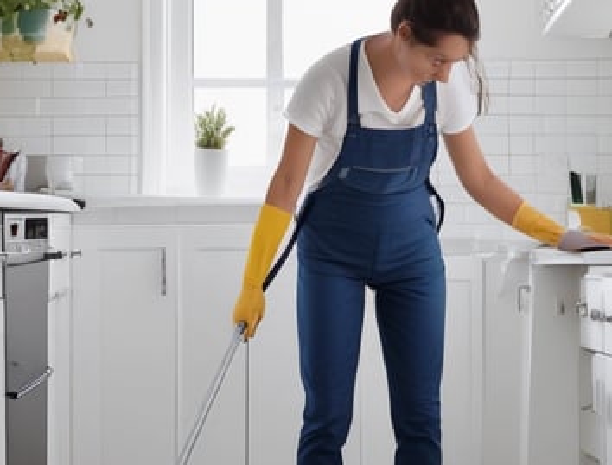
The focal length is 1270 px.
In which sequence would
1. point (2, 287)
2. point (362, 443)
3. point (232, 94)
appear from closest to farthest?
1. point (2, 287)
2. point (362, 443)
3. point (232, 94)

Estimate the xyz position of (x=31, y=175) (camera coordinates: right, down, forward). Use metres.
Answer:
(-0.90, -0.19, 4.17)

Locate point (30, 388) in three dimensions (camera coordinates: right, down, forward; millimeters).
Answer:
(-657, 371, 3017)

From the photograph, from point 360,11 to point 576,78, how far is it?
79 centimetres

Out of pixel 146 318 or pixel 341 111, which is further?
pixel 146 318

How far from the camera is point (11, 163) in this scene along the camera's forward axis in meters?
3.81

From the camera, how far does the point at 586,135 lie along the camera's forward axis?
4.23m

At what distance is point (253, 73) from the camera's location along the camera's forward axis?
4447 mm

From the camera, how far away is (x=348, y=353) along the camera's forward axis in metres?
2.92

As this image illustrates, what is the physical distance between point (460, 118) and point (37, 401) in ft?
4.06

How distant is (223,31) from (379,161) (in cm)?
172

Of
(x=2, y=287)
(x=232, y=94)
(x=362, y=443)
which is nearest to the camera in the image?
(x=2, y=287)

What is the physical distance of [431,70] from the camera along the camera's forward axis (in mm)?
2761

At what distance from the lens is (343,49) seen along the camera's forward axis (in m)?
2.91

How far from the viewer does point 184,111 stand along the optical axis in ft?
14.4

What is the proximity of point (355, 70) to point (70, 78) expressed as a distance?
1.65 meters

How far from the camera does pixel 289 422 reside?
3791 mm

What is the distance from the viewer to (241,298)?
2771 mm

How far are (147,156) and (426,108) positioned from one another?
5.13 feet

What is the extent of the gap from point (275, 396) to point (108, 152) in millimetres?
1049

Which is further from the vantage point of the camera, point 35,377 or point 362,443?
point 362,443

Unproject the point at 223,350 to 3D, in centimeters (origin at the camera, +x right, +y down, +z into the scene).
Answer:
(-25, 35, 380)

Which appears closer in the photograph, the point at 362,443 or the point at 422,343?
the point at 422,343
